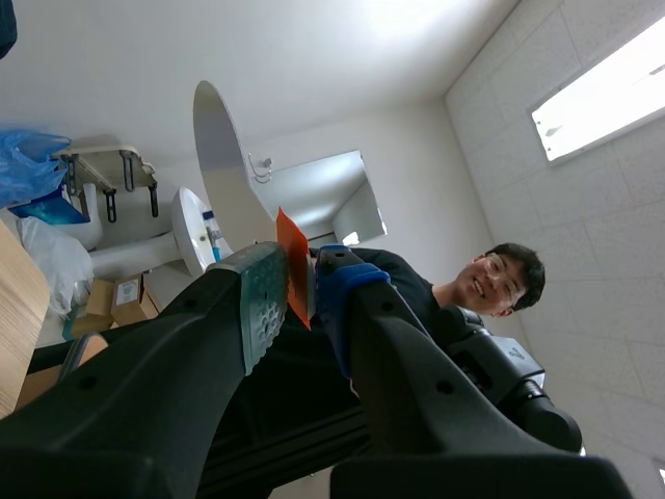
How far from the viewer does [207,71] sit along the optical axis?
5.473 ft

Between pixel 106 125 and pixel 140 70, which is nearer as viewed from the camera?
pixel 140 70

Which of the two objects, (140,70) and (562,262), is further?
(562,262)

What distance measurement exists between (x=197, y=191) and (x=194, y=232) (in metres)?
0.395

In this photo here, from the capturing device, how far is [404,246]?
266.5 cm

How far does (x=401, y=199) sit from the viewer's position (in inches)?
104.96

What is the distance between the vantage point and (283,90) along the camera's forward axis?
201.3cm

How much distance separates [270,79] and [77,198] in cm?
114.9

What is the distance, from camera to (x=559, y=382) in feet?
8.034

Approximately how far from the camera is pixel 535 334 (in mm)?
2533

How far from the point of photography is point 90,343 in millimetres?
656

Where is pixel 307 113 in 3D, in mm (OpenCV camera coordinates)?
(-185, -774, 2356)

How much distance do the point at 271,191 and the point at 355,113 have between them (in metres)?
0.755

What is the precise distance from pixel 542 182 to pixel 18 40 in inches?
85.73

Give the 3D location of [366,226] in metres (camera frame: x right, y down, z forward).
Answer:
(0.191, -0.148, 2.851)

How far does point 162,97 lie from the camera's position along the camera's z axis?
1.758m

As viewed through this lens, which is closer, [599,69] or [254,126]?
[599,69]

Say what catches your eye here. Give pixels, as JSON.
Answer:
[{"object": "thin white strip", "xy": [223, 156]}, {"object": "person", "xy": [500, 277]}]
